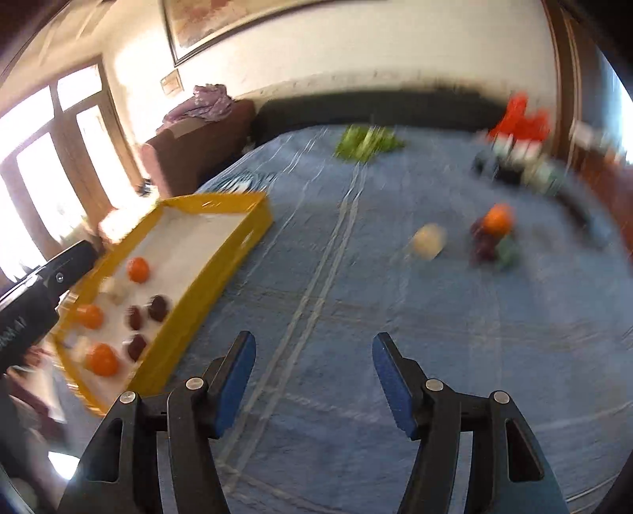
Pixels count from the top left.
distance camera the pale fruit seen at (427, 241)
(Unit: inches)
About 9in.
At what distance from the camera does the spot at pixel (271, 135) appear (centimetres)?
Maybe 148cm.
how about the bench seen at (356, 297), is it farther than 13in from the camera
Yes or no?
No
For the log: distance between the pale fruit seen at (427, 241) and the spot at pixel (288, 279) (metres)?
About 0.14m apart.
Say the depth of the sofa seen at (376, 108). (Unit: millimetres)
That's 1172mm.
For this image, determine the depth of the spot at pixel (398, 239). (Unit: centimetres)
Somewhere near 25cm.
